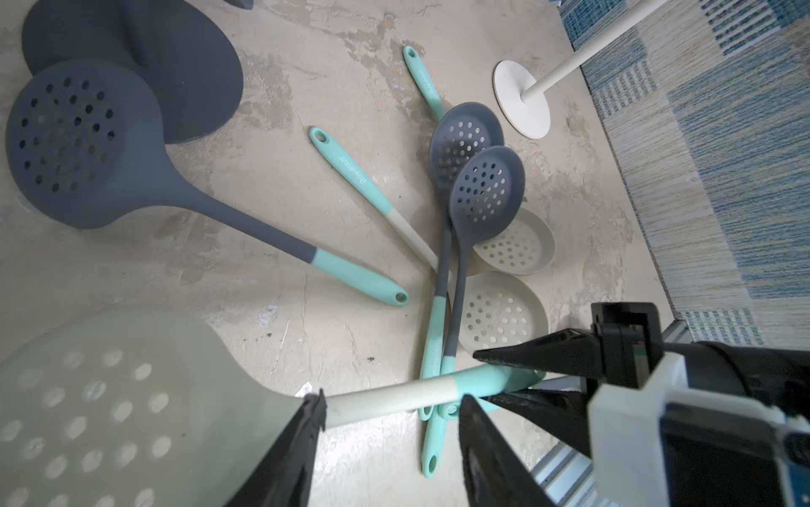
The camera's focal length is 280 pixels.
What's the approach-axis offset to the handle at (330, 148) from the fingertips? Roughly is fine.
23 cm
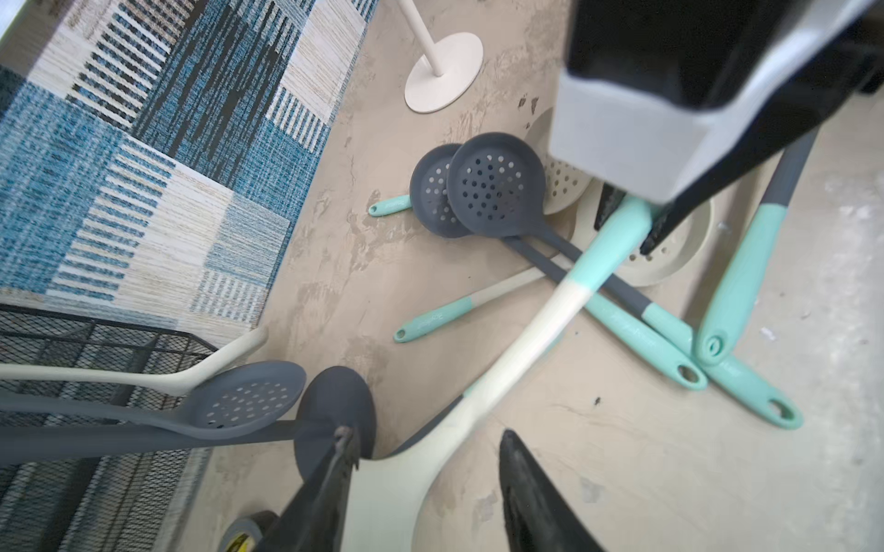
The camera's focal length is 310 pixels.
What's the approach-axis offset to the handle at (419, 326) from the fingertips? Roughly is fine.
23 cm
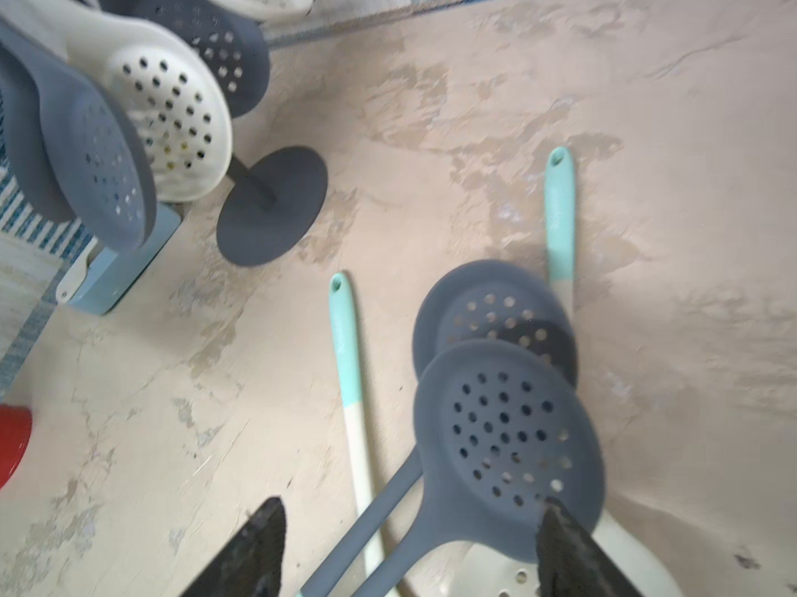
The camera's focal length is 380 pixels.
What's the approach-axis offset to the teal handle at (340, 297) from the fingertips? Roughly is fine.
21 cm
